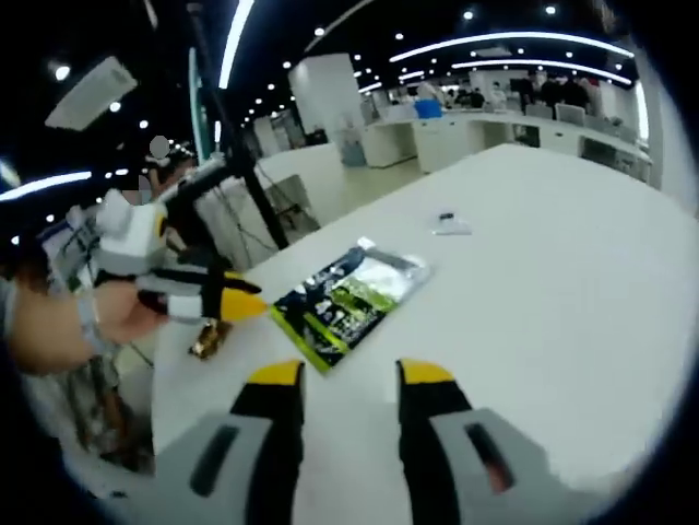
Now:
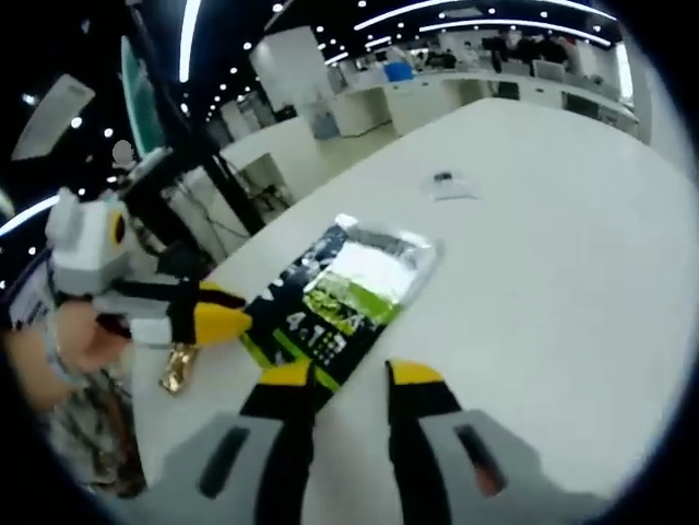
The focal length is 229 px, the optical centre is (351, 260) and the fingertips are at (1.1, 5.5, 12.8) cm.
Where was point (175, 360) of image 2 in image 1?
[210, 332]
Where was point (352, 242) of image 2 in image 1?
[370, 258]
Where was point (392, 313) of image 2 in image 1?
[392, 306]
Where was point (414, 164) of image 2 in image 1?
[427, 203]
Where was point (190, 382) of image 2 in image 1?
[220, 350]
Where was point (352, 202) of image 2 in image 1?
[370, 230]
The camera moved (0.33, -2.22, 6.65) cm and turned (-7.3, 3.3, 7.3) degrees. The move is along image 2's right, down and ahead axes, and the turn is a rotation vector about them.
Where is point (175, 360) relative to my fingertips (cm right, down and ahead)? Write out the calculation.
Same point in image 1: (210, 332)
Lens distortion: too large to triangulate
Estimated depth ≈ 17.4 cm
Right of the camera ≈ -19.0 cm
Down from the camera ≈ 10.8 cm
From the fingertips = (right, down, depth) - fingertips = (-19.0, 10.8, 17.4) - (1.1, 5.5, 12.8) = (-20.1, 5.3, 4.6) cm
Between the fingers? no
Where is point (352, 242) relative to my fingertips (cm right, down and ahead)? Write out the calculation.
Same point in image 1: (370, 258)
Lens distortion: too large to triangulate
Estimated depth ≈ 21.3 cm
Right of the camera = (x - centre x) · depth / focal length = (352 - 351) · 21.3 / 229 = 0.1 cm
Down from the camera = (y - centre y) · depth / focal length = (242 - 260) · 21.3 / 229 = -1.7 cm
From the fingertips = (right, down, depth) - fingertips = (0.1, -1.7, 21.3) - (1.1, 5.5, 12.8) = (-1.0, -7.2, 8.5) cm
Between the fingers? no
